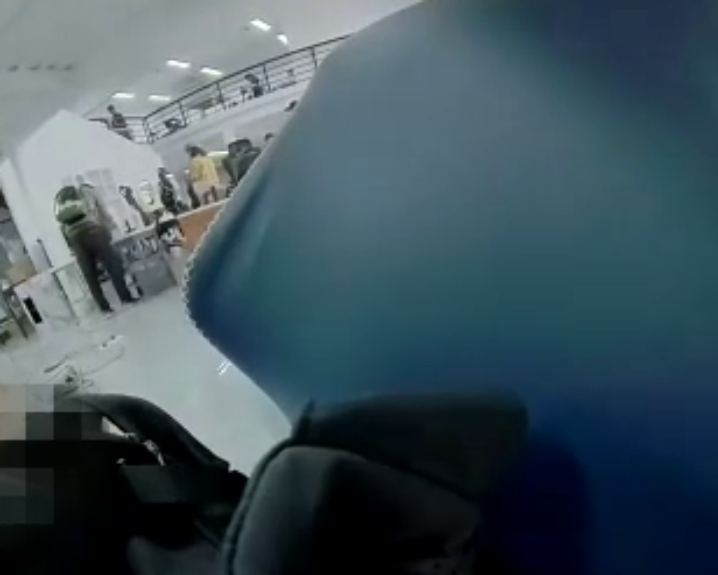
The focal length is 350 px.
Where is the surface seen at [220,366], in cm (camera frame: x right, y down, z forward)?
(-70.8, 37.8, 168.4)

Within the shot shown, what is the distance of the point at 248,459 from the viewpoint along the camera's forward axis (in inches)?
38.30

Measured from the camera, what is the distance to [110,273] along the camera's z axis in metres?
3.649

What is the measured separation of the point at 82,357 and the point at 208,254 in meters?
3.038

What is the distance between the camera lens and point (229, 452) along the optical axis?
40.44 inches

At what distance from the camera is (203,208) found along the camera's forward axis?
337.1 centimetres

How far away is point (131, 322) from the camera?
298.8 centimetres

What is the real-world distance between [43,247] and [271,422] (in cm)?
499.5

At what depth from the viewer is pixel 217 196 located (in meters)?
3.922

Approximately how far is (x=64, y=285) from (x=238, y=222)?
539.2 cm

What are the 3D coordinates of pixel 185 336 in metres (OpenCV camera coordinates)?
(-1.193, 0.290, 2.266)

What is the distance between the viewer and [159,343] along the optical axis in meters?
2.243

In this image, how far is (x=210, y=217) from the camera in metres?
3.397

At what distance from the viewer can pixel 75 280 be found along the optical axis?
4.088 metres

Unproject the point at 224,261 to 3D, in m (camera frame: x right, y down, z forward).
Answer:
(-0.109, -0.024, 0.285)
